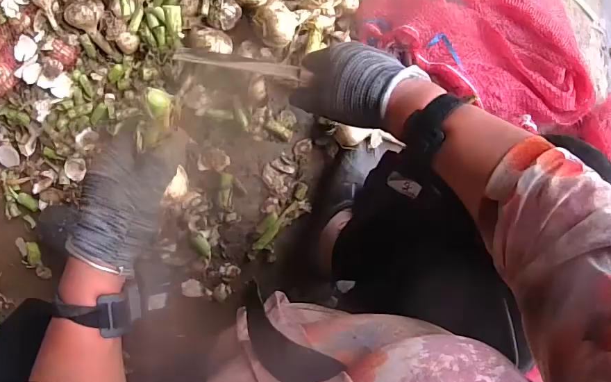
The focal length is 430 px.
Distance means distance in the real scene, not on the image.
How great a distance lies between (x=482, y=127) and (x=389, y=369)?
7.55 inches

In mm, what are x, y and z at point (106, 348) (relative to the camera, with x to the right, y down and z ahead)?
(-152, 125, 292)

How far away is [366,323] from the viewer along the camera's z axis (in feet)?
1.079

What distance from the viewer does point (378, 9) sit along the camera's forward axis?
619 mm

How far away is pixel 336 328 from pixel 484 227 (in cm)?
14.0

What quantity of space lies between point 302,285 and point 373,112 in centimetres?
37.0

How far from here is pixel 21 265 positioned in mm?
608

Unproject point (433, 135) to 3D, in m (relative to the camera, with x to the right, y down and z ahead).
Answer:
(0.105, -0.045, 0.335)

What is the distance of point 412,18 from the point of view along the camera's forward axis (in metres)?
0.590

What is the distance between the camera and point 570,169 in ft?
0.876

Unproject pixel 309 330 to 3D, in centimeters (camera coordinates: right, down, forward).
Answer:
(0.6, 10.8, 32.1)

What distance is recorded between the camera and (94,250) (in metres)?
0.298

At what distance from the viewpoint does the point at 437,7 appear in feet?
1.954

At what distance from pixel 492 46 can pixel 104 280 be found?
0.685m

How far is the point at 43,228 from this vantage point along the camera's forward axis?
582 mm

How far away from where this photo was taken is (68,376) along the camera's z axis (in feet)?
0.849
